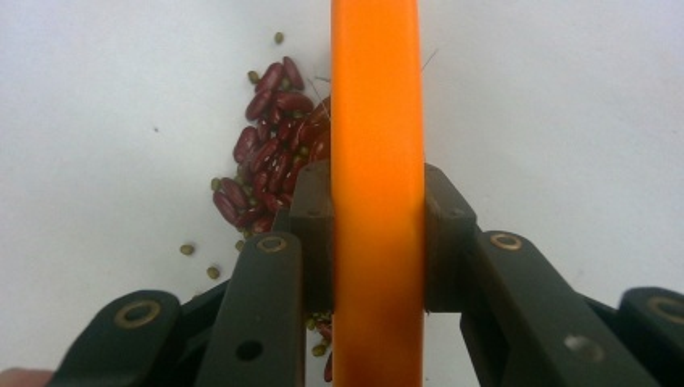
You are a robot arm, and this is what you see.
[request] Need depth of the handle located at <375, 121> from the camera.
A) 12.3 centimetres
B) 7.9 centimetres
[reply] B
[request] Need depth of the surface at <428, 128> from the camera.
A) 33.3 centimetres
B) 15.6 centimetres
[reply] B
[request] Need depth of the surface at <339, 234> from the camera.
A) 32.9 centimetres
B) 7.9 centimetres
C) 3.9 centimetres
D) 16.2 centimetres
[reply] B
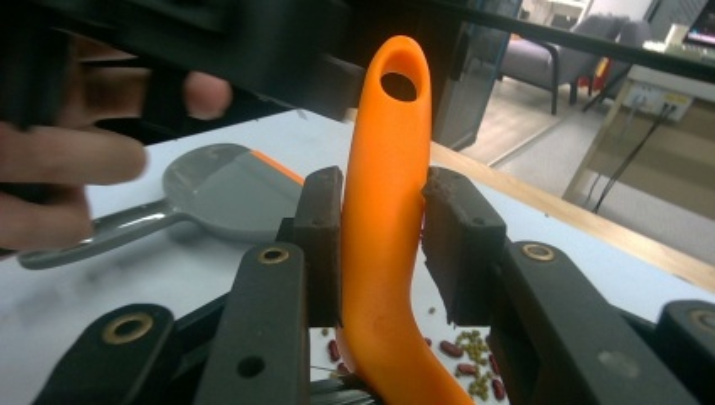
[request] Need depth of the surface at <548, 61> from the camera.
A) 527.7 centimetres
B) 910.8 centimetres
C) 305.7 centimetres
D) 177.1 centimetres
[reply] C
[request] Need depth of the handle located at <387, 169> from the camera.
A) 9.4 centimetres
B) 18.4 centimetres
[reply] A
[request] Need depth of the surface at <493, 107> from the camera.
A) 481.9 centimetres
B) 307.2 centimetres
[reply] B
